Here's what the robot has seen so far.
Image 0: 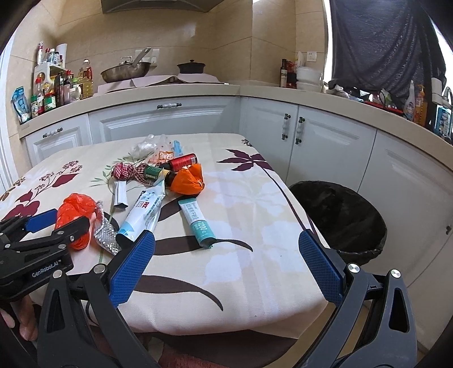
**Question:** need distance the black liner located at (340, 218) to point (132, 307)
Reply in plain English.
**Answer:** They're about 52 cm apart.

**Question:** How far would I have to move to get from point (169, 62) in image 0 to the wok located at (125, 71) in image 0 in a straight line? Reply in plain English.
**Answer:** It comes to 51 cm.

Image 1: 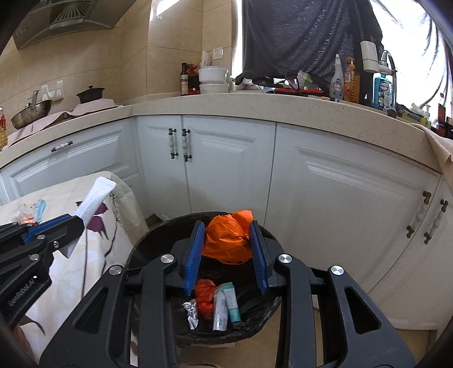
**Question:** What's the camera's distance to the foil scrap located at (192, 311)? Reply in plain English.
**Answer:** Around 27 cm.

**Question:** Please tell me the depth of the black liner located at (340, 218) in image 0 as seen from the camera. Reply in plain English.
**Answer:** 43 cm.

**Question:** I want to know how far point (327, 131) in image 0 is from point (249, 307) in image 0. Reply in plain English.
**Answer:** approx 64 cm

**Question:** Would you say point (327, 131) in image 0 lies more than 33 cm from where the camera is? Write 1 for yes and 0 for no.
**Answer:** 1

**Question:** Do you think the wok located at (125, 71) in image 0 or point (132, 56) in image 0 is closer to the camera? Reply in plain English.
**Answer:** Closer: the wok located at (125, 71) in image 0

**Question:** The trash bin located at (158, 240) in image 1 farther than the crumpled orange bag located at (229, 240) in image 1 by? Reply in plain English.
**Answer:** Around 22 cm, I think.

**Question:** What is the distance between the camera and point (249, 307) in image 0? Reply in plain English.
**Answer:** The depth is 11 cm.

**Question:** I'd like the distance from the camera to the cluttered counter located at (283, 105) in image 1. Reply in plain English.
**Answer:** Depth: 33 cm.

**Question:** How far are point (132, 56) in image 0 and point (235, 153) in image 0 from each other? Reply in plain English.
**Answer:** The distance is about 116 cm.

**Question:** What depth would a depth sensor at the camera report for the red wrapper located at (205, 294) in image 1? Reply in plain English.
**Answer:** Close to 30 cm.

